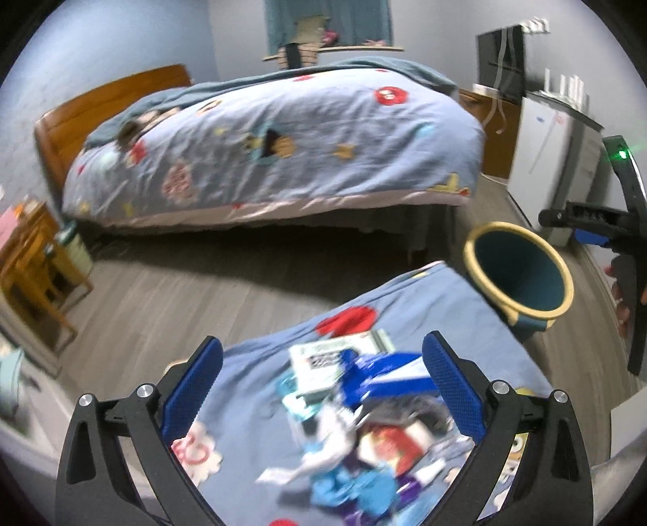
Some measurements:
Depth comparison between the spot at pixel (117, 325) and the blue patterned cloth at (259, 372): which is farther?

The spot at pixel (117, 325).

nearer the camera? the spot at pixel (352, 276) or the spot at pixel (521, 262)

The spot at pixel (521, 262).

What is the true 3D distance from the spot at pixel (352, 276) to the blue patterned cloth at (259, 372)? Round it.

48 cm.

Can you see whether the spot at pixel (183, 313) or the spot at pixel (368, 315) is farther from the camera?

The spot at pixel (183, 313).

